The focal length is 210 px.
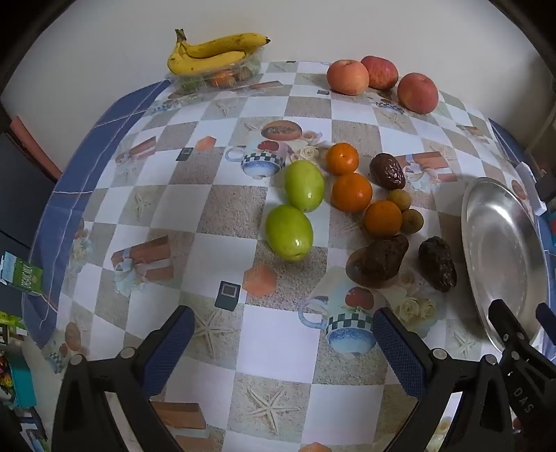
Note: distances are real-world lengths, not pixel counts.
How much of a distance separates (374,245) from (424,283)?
0.240 feet

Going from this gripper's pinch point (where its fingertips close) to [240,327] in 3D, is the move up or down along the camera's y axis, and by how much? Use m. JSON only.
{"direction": "down", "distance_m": 0.036}

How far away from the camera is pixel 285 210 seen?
0.175 metres

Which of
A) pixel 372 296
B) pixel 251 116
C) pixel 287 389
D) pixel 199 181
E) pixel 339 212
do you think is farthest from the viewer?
pixel 251 116

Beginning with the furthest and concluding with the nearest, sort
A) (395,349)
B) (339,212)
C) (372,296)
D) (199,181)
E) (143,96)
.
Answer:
(143,96)
(199,181)
(339,212)
(372,296)
(395,349)

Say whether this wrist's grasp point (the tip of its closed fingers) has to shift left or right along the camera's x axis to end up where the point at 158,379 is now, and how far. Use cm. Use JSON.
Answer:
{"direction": "left", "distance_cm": 4.7}

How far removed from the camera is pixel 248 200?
219 millimetres

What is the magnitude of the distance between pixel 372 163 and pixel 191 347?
0.257 metres

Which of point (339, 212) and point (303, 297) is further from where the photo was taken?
point (339, 212)

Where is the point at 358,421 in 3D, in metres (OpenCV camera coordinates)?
(0.069, 0.158, 0.133)

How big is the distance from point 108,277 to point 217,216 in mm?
161

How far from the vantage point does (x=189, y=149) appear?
0.255m

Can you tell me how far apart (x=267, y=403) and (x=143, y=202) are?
266 millimetres

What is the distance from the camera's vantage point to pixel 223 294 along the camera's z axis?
0.601ft

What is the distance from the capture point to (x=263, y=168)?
233 mm

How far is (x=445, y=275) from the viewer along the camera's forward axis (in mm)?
154

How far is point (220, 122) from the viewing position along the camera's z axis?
269mm

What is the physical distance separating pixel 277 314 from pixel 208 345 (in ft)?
0.225

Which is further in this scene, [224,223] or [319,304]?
[224,223]

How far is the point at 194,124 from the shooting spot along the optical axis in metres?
0.275

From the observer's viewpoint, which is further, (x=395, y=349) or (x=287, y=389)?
(x=287, y=389)

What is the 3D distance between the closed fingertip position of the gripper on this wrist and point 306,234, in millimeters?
60

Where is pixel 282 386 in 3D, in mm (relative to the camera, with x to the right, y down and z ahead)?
(1, 119, 152)

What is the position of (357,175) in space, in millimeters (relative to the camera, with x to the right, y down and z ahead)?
(72, -66, 187)

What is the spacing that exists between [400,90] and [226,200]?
34.2cm

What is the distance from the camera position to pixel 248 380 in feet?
0.508

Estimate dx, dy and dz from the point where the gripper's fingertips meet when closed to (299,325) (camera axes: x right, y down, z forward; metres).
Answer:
(0.015, 0.033, 0.039)
